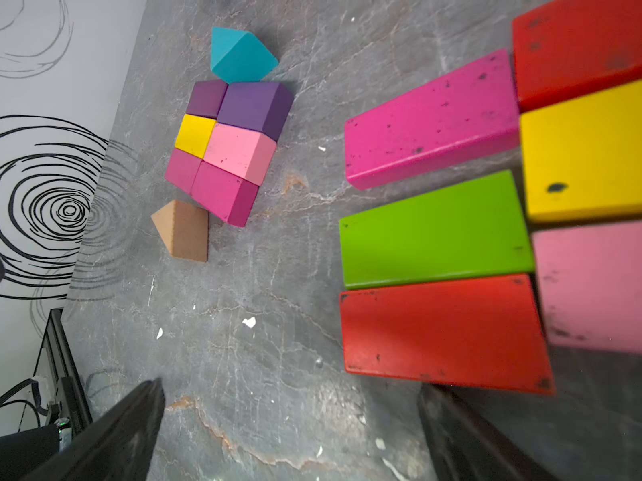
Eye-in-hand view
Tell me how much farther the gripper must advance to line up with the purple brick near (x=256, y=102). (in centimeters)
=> 13.1
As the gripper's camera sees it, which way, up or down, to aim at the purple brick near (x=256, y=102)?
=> up
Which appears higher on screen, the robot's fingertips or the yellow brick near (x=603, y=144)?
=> The yellow brick near (x=603, y=144)
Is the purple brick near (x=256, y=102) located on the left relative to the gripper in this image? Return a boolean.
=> True
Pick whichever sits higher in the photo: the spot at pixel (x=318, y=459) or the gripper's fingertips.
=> The gripper's fingertips
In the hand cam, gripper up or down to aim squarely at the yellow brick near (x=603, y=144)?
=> up
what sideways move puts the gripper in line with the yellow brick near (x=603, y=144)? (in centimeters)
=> 8.0 to the right
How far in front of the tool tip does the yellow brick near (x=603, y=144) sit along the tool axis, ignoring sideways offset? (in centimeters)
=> 1.1
